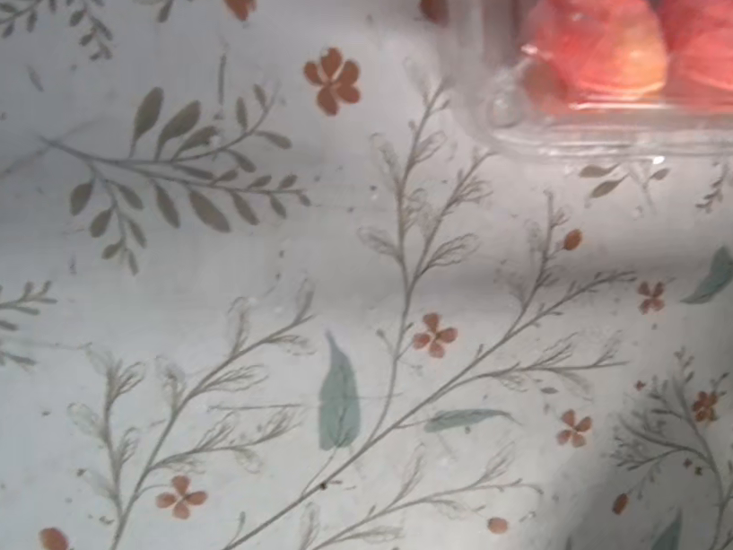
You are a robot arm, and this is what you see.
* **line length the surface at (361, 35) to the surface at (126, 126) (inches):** 2.7
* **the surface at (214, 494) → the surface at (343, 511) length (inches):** 1.5
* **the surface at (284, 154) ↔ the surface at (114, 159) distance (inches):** 1.7
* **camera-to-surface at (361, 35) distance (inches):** 7.6
